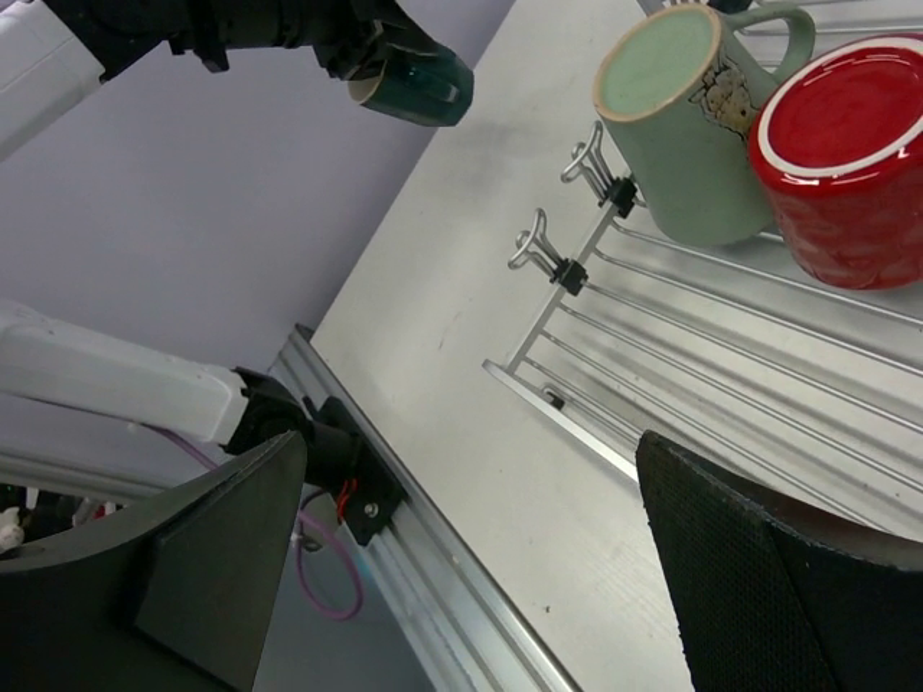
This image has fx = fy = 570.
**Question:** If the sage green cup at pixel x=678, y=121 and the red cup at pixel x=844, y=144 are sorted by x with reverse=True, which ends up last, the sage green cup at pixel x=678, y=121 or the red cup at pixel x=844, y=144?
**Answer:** the sage green cup

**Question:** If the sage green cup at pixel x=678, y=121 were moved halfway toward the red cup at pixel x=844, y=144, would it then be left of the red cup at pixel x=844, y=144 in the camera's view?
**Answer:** yes

